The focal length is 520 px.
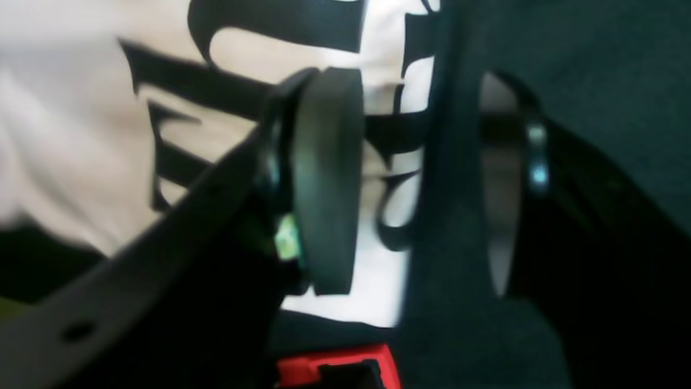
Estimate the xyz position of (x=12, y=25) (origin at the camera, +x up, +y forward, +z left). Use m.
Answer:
(0.069, 0.225, 0.133)

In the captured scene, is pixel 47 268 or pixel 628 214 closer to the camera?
pixel 628 214

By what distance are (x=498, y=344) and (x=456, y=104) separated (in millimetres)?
104

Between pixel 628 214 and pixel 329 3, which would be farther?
pixel 329 3

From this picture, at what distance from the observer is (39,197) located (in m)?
0.249

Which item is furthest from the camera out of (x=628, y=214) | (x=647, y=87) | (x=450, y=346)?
(x=450, y=346)

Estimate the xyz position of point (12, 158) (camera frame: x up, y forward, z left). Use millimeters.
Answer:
(17, 247, 143)

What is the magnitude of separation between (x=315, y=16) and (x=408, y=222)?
85 millimetres

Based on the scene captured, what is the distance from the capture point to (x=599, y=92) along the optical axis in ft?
0.552

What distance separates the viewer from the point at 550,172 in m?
0.081

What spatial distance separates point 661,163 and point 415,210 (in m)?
0.091

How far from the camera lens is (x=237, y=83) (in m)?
0.199

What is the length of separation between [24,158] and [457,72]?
190mm

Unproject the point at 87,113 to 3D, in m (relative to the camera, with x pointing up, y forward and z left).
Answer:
(0.034, 0.228, 0.104)

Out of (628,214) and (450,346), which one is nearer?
(628,214)

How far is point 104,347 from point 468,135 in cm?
15.2

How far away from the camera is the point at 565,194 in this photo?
0.078m

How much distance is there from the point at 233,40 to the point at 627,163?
0.489ft

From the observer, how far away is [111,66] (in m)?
0.217

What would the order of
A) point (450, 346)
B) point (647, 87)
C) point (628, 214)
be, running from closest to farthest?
point (628, 214), point (647, 87), point (450, 346)

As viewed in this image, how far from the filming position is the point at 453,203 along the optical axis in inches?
7.87

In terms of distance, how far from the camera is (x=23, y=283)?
273mm

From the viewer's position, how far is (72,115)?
0.231 m
